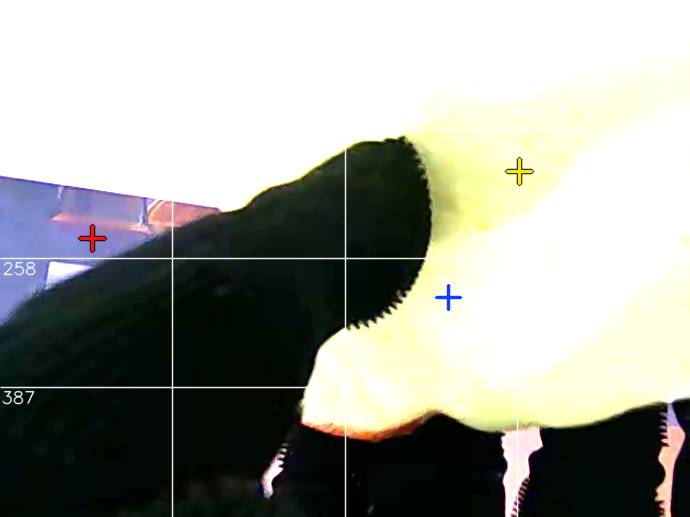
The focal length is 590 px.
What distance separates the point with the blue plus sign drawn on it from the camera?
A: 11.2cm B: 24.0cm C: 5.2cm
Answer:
A
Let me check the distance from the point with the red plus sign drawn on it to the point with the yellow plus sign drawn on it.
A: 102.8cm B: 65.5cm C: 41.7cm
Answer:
C
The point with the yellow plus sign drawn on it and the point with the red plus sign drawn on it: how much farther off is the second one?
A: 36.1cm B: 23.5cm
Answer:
A
